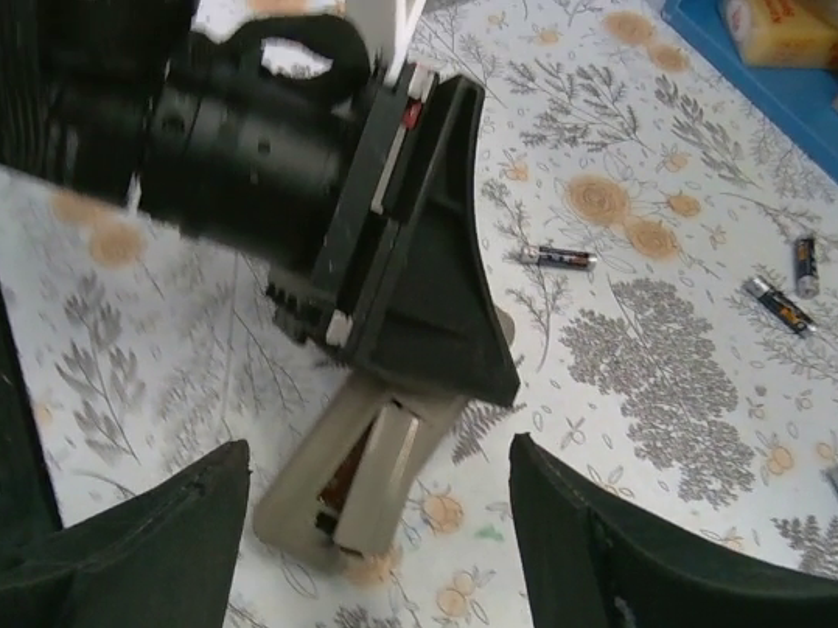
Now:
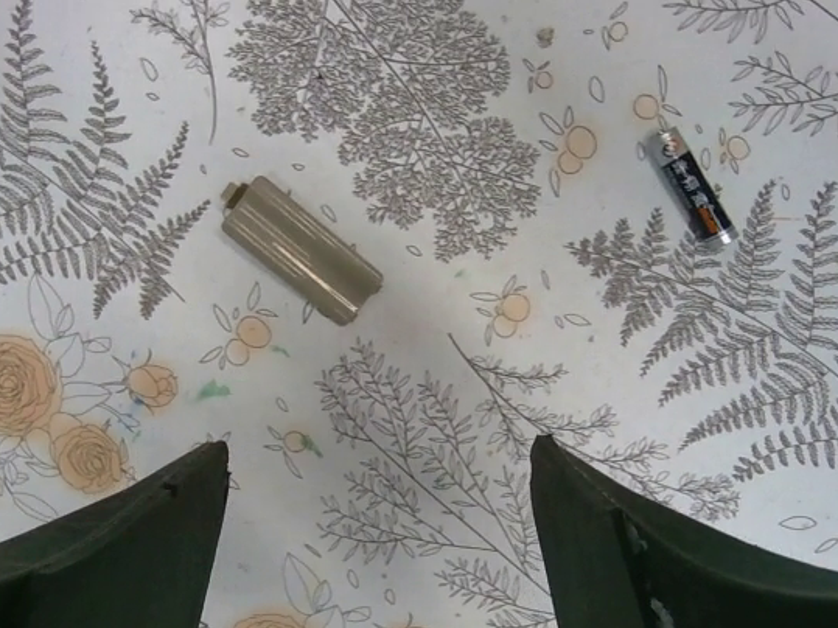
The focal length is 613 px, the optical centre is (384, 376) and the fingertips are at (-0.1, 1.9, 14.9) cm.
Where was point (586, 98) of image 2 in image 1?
[786, 433]
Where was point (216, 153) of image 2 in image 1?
[539, 378]
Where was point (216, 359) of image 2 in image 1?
[500, 511]
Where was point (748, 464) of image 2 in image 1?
out of view
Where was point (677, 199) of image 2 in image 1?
out of view
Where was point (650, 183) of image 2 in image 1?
[830, 497]
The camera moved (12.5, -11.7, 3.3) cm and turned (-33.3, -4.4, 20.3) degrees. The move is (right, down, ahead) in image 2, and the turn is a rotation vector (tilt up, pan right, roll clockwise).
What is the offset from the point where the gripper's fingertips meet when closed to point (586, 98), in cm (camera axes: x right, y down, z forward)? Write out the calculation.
Same point in image 1: (786, 433)
Lens distortion: small
Corrected for the turn = (786, 433) rotated by (33.3, 4.4, -20.3) degrees = (875, -162)
Parallax in x = 875 - 586 = 289 px
Pixels from centre = 875 - 384 = 491 px
Depth = (focal length * move right - pixels from centre * move ahead) / parallax = (613 * 12.5 - 491 * 3.3) / 289 = (7662.5 - 1620.3) / 289 = 6042.2 / 289 = 20.9 cm
Right of the camera ≈ 7.0 cm
Down from the camera ≈ -9.6 cm
From the fingertips = (right, down, depth) - fingertips = (7.0, -9.6, 20.9) - (-0.1, 1.9, 14.9) = (7.1, -11.5, 6.0) cm
Between the fingers? no
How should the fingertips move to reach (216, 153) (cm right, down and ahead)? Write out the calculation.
Same point in image 1: (539, 378)
Lens distortion: small
Corrected for the turn = (539, 378) rotated by (33.3, 4.4, -20.3) degrees = (546, -107)
Parallax in x = 546 - 216 = 330 px
Pixels from centre = 546 - 384 = 162 px
Depth = (focal length * move right - pixels from centre * move ahead) / parallax = (613 * 12.5 - 162 * 3.3) / 330 = (7662.5 - 534.6) / 330 = 7127.9 / 330 = 21.6 cm
Right of the camera = (x - centre x) * depth / focal length = (216 - 384) * 21.6 / 613 = -5.9 cm
Down from the camera = (y - centre y) * depth / focal length = (153 - 376) * 21.6 / 613 = -7.9 cm
From the fingertips = (right, down, depth) - fingertips = (-5.9, -7.9, 21.6) - (-0.1, 1.9, 14.9) = (-5.8, -9.8, 6.7) cm
Between the fingers? no
